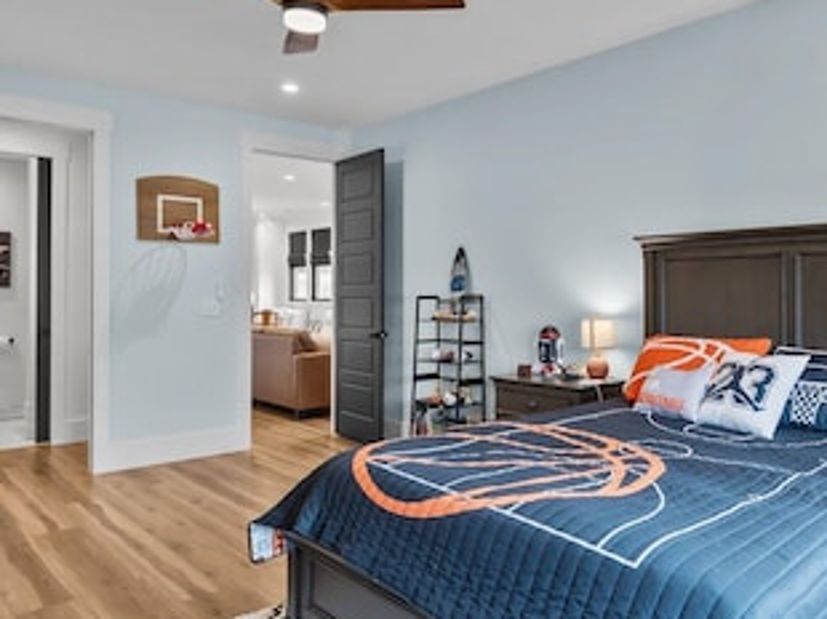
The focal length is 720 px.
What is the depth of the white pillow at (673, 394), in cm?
311.5
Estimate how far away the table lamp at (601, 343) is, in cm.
424.6
